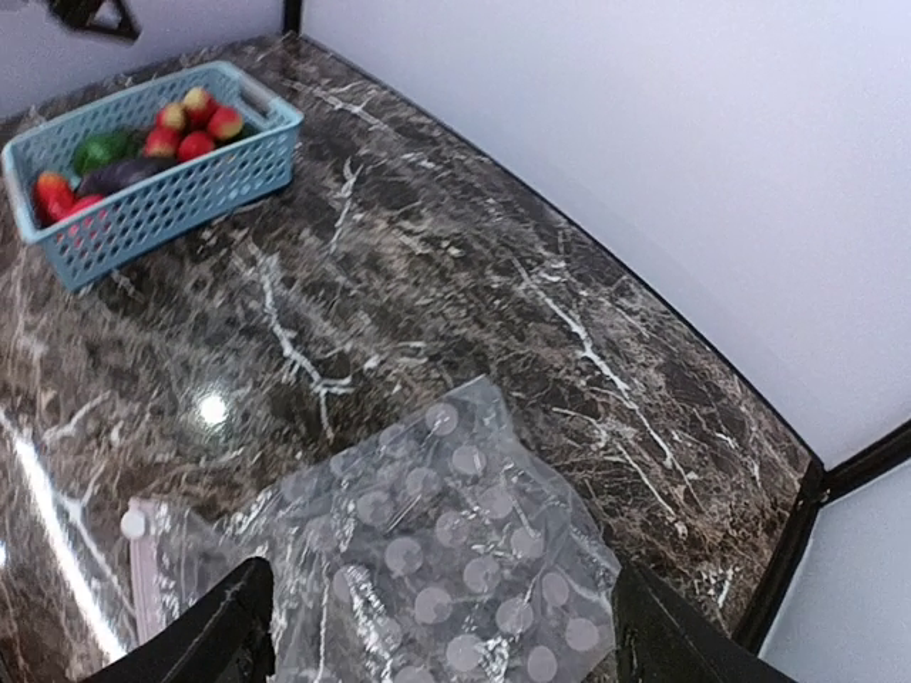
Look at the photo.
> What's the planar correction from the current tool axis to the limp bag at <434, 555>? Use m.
The gripper should go 0.006 m to the left and 0.184 m down.
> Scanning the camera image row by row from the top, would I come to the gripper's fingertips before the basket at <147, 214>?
No.
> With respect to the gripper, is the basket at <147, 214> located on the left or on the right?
I'd say left.
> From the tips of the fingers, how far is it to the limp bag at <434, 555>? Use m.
About 0.244 m straight-line.
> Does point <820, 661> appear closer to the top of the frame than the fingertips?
No.
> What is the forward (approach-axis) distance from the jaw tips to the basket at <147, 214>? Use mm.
Estimated 332 mm.
